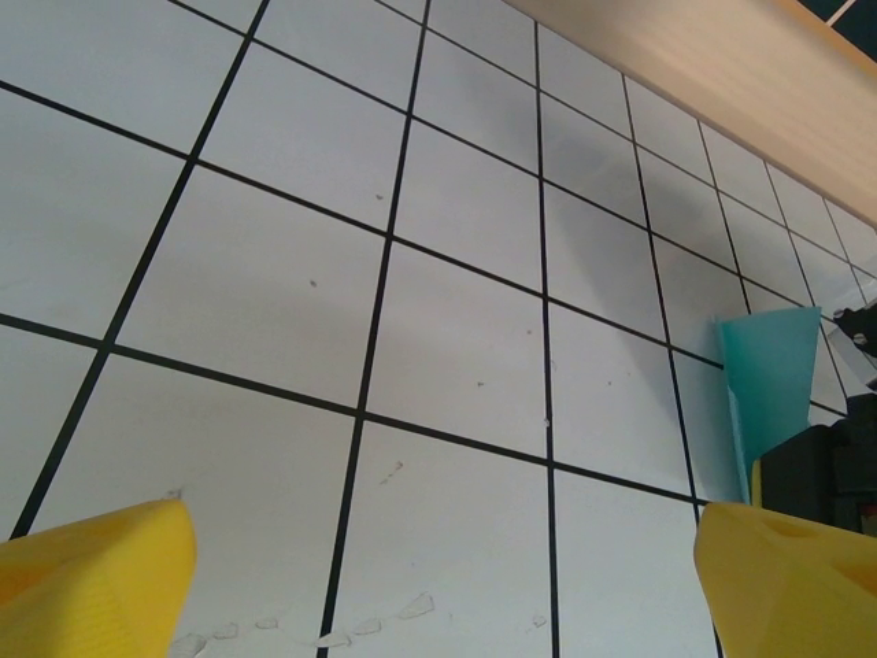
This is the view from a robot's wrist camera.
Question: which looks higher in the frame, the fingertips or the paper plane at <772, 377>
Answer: the paper plane at <772, 377>

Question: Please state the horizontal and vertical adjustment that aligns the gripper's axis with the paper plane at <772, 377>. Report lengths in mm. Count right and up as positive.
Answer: 210, -105

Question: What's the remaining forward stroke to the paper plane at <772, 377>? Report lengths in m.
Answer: 0.224

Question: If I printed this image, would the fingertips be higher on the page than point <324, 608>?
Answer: yes

